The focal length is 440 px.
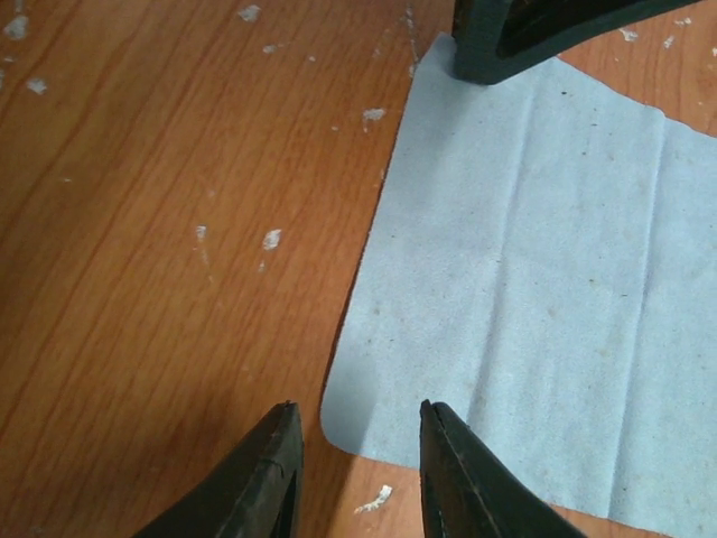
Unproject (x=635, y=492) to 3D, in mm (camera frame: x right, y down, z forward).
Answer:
(83, 65, 127)

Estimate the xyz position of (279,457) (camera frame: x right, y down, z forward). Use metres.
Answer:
(-0.014, 0.034, 0.080)

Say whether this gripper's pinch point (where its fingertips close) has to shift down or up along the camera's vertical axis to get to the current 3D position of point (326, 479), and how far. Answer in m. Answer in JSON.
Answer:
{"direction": "down", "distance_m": 0.018}

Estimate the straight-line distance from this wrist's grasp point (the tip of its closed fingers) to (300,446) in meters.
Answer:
0.021

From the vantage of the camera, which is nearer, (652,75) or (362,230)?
(362,230)

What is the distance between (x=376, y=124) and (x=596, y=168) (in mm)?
75

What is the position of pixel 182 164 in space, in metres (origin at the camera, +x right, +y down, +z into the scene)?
(-0.046, -0.028, 0.116)

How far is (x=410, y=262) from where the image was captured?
0.124m

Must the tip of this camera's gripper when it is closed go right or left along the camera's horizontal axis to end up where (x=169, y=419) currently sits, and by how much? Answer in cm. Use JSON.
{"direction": "left", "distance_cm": 4.6}

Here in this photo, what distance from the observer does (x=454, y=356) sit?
4.82 inches

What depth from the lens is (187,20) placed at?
0.123 meters

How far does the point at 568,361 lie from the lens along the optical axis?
0.130 metres

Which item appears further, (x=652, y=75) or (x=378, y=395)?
(x=652, y=75)

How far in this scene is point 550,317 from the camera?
0.131 m

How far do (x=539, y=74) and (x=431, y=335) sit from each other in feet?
0.312

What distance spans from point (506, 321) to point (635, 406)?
49 mm

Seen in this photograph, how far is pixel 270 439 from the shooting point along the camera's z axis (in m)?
0.076

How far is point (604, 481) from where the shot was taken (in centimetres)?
12.6

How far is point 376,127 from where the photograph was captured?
0.425 feet

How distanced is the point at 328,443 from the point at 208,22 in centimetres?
12.1

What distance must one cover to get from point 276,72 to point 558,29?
0.251 feet

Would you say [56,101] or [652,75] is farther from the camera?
[652,75]

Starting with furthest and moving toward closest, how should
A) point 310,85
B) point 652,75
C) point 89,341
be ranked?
1. point 652,75
2. point 310,85
3. point 89,341

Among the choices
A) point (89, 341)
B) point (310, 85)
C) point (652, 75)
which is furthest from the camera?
point (652, 75)

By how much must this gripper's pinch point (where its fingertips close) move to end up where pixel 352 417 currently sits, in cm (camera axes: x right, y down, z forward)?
(-0.2, 0.3, 1.9)

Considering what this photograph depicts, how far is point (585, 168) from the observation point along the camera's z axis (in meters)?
0.142

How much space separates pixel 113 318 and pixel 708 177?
0.639 feet
